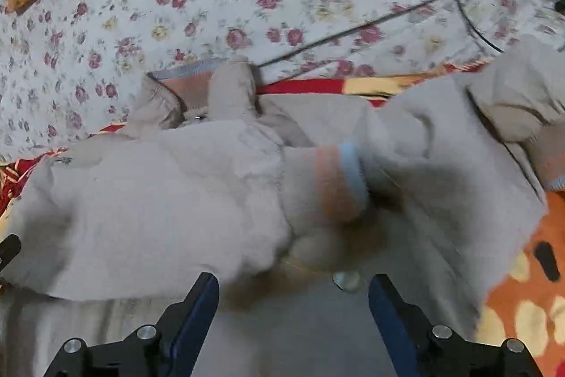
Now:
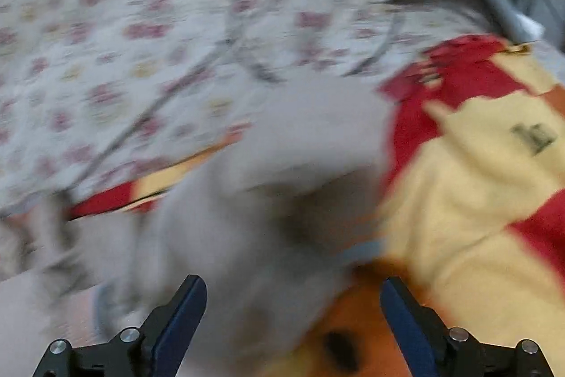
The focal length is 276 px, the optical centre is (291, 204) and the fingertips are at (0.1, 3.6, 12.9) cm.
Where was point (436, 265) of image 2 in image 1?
out of view
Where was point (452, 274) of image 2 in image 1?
out of view
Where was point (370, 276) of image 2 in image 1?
out of view
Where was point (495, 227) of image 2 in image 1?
out of view
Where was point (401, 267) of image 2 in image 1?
out of view
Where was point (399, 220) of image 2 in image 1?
out of view
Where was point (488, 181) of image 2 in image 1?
out of view
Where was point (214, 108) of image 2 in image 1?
[432, 42]
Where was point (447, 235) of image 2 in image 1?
out of view
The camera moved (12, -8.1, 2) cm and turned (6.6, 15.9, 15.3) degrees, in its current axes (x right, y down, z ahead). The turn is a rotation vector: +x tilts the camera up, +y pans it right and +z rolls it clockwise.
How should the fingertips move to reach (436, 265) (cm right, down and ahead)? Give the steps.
Same point in image 1: out of view, so can't triangulate
Depth by eye ≈ 16.4 cm
Right of the camera ≈ 9.8 cm
Down from the camera ≈ 4.1 cm
Offset = (right, down, depth) - fingertips = (9.8, 4.1, 16.4) - (0.1, 3.6, 12.9) = (9.7, 0.5, 3.5) cm
Is that point where the fingertips would close? no
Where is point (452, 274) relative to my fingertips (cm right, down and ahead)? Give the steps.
Same point in image 1: out of view, so can't triangulate
Depth by eye ≈ 15.4 cm
Right of the camera ≈ 10.5 cm
Down from the camera ≈ 4.6 cm
Offset = (right, down, depth) - fingertips = (10.5, 4.6, 15.4) - (0.1, 3.6, 12.9) = (10.4, 1.0, 2.5) cm
Is that point where the fingertips would close? no
